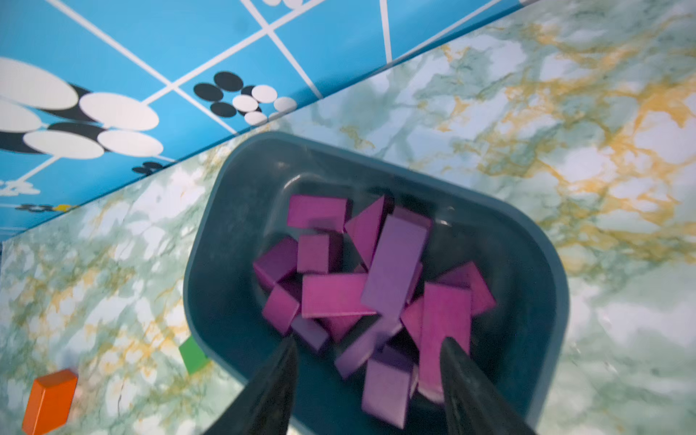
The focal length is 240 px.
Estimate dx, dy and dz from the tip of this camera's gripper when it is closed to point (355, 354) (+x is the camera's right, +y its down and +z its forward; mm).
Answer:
(-5, 46, 83)

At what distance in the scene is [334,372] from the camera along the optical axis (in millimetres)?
191

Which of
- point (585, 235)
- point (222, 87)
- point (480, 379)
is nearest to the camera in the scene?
point (480, 379)

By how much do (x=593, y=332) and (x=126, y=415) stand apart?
0.464m

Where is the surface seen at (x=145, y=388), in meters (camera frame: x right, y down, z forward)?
(-0.246, 0.186, 0.275)

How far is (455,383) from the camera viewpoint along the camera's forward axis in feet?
0.252

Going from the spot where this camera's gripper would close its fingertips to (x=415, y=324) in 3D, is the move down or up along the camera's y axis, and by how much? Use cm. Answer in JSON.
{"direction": "down", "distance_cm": 2.1}

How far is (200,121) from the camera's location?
272 mm

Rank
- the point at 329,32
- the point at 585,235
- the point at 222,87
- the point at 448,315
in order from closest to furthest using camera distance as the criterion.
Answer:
1. the point at 448,315
2. the point at 585,235
3. the point at 329,32
4. the point at 222,87

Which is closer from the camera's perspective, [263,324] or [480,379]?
[480,379]

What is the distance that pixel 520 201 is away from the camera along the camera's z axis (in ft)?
0.614

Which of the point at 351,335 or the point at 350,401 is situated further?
the point at 351,335

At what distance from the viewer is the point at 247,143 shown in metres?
0.189

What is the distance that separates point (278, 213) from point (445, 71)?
0.199m

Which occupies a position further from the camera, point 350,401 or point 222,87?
point 222,87

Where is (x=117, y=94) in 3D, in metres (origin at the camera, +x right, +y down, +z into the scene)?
(-0.222, -0.100, 0.220)

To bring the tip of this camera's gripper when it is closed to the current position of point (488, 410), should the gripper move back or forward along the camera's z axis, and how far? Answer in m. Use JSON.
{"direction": "back", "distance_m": 0.033}

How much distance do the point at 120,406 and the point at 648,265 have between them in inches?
20.42

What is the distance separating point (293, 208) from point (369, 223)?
79mm

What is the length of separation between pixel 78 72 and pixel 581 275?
0.409m

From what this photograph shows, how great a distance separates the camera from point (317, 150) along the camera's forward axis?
17.2cm

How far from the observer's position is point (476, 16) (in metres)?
0.225

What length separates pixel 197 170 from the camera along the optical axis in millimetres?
292

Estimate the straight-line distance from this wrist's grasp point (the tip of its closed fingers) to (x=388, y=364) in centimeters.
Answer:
7.8

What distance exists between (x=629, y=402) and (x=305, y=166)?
0.919ft

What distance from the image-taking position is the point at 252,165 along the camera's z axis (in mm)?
207

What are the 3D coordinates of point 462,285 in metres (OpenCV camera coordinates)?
(0.065, 0.044, 0.159)
